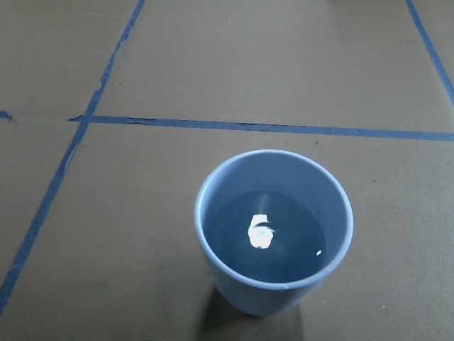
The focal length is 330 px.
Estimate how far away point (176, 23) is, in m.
0.46
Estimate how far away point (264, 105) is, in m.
0.36
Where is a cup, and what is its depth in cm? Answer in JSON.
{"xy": [273, 216], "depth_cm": 22.5}
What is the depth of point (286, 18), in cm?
46.5
